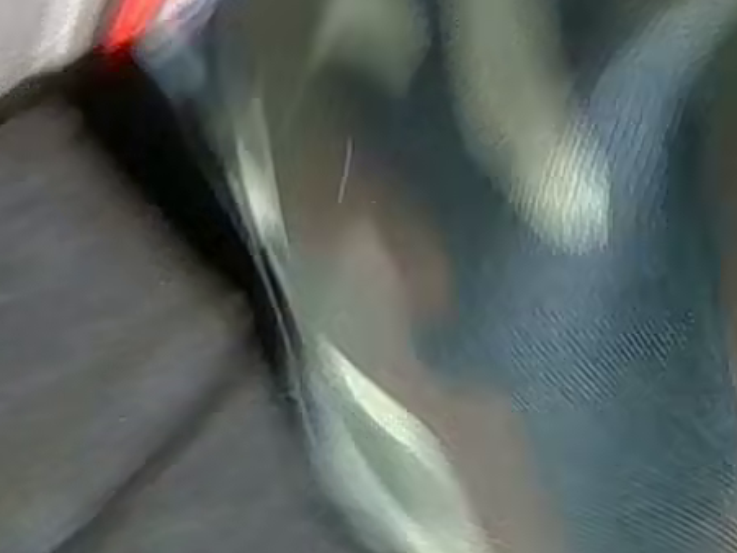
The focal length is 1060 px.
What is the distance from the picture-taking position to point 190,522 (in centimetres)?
75.1

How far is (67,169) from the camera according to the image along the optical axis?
725mm

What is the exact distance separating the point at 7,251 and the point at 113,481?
17.3 centimetres

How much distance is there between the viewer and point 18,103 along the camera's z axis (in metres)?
0.738

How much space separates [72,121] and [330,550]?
36.3 cm

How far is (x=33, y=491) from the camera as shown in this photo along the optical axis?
68.3 centimetres

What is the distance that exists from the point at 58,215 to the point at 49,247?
0.024 m

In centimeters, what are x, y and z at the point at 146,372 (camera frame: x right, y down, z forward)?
(-15.5, 6.7, 72.3)

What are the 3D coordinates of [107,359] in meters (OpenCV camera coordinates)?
(-0.181, 0.058, 0.715)

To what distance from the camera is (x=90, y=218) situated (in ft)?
2.379

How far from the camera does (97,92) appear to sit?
767 millimetres

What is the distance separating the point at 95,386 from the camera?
2.324 feet

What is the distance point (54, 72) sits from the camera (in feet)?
2.473

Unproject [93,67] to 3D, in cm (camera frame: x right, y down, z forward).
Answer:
(-20.7, -15.6, 77.2)

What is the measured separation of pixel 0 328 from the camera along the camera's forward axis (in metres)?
0.691
